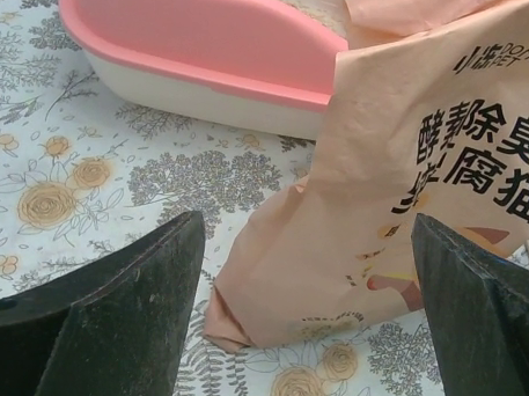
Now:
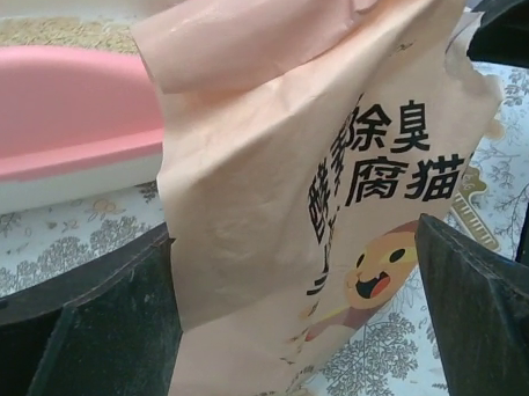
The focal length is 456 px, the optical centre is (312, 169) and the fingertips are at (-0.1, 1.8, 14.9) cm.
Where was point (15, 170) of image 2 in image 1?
[215, 82]
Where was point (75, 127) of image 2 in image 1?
[266, 68]
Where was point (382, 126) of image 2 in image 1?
[497, 124]
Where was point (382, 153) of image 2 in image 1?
[489, 148]
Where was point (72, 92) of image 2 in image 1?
[277, 39]
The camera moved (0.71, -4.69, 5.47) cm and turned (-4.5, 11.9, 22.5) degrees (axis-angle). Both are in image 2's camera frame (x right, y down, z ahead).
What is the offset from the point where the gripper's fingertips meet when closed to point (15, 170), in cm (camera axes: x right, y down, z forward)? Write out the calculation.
Same point in image 1: (215, 82)
Lens distortion: small
With the camera's turn undone = (215, 82) rotated by (4.5, -11.9, -22.5) degrees = (73, 105)
Shift in y = 105 - 170 = -65 px
Pixels from centre = 105 - 169 = -64 px
Depth = (focal length * move down - pixels from centre * move ahead) / shift = (456 * (-4.69) - (-64) * 5.47) / (-65) = (-2138.64 - (-350.08)) / (-65) = -1788.56 / (-65) = 27.5 cm
Right of the camera ≈ -18.2 cm
Down from the camera ≈ 0.1 cm
Offset = (right, down, depth) - fingertips = (-18.2, 0.1, 27.5) - (-0.1, 1.8, 14.9) = (-18.1, -1.7, 12.6) cm
Would the fingertips close on that exact spot? no
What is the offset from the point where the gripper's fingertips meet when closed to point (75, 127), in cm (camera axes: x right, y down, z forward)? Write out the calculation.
Same point in image 1: (266, 68)
Lens distortion: small
With the camera's turn undone = (266, 68) rotated by (4.5, -11.9, -22.5) degrees = (121, 71)
Shift in y = 71 - 127 = -56 px
Pixels from centre = 71 - 169 = -98 px
Depth = (focal length * move down - pixels from centre * move ahead) / shift = (456 * (-4.69) - (-98) * 5.47) / (-56) = (-2138.64 - (-536.06)) / (-56) = -1602.58 / (-56) = 28.6 cm
Right of the camera ≈ -15.0 cm
Down from the camera ≈ -2.7 cm
Offset = (right, down, depth) - fingertips = (-15.0, -2.7, 28.6) - (-0.1, 1.8, 14.9) = (-14.9, -4.5, 13.7) cm
Would the fingertips close on that exact spot? no
